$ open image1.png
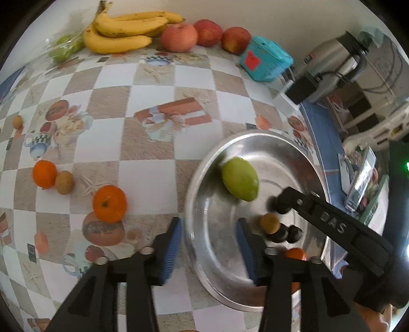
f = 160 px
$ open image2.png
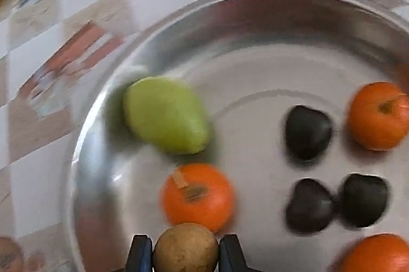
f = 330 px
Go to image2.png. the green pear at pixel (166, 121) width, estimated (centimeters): 3.7
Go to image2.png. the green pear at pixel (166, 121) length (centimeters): 5.4
